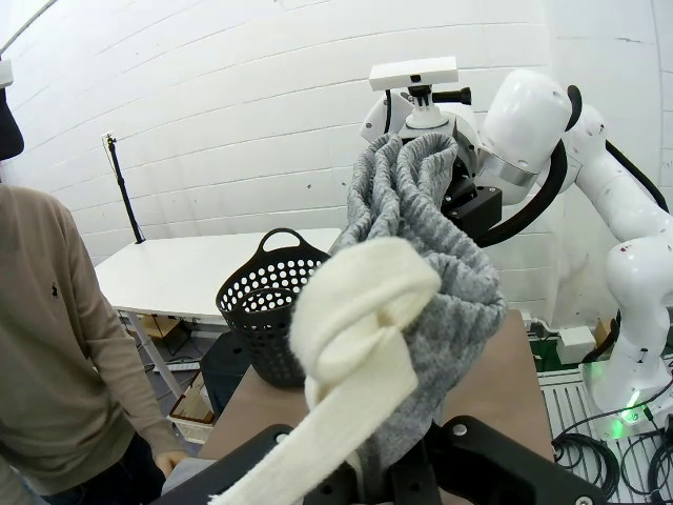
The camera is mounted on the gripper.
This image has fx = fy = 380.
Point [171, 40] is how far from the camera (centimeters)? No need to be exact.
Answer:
Roughly 155 cm
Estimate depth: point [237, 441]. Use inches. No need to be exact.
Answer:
Roughly 24 in
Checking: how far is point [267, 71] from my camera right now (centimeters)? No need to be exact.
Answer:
Roughly 154 cm
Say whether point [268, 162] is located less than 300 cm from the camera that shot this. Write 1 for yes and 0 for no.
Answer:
1
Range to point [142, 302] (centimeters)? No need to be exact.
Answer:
Roughly 120 cm
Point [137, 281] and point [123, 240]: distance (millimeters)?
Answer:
Roughly 1063 mm
